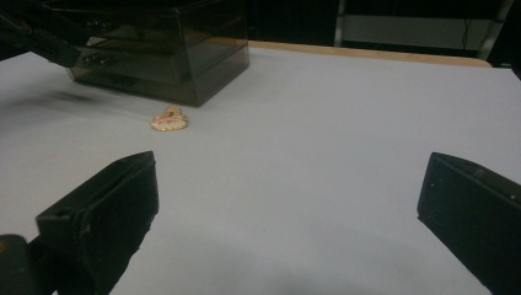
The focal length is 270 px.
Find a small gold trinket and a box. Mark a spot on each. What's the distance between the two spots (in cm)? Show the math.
Small gold trinket: pixel (172, 121), depth ≈ 28.1 cm
Box: pixel (165, 51), depth ≈ 28.4 cm
Difference in the image plane ≈ 7.6 cm
Depth difference = 28.4 - 28.1 = 0.3 cm
Distance = √(difference in the image plane² + depth difference²) = √(7.6² + 0.3²) = 7.6 cm
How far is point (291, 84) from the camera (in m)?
0.351
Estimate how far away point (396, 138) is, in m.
0.250
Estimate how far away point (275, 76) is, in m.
0.371
